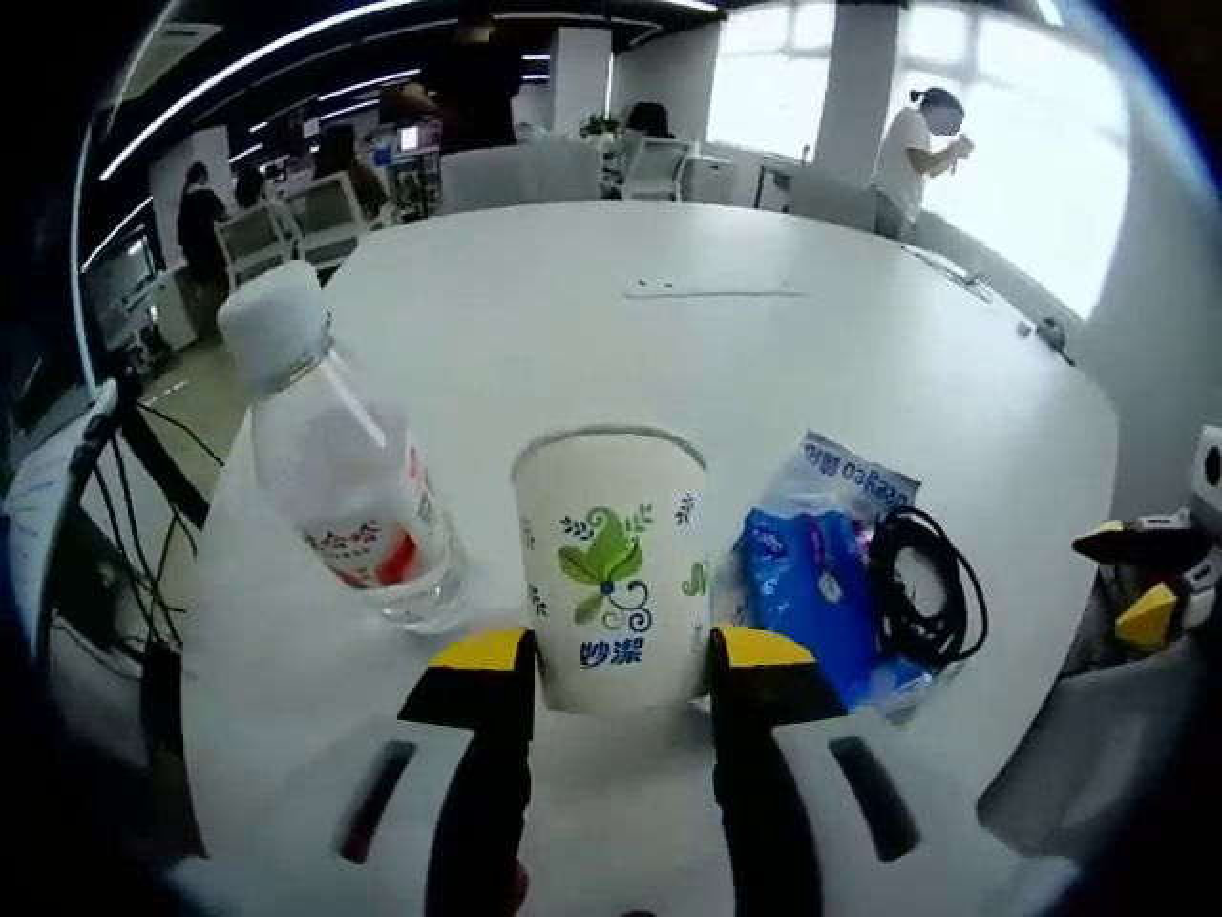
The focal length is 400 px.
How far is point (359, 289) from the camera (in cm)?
47.5
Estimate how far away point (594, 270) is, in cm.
50.8
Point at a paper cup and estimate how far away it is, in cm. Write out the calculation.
Location: (608, 495)
Edges: (525, 572), (707, 565)
Apparent size = √((707 - 525)² + (572 - 565)²) = 182 px
True size ≈ 5.2 cm
Depth = focal length · true size / apparent size = 400 · 5.2 / 182 = 11.4 cm
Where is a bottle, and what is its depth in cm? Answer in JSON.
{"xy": [337, 457], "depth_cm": 9.4}
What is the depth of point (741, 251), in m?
0.64
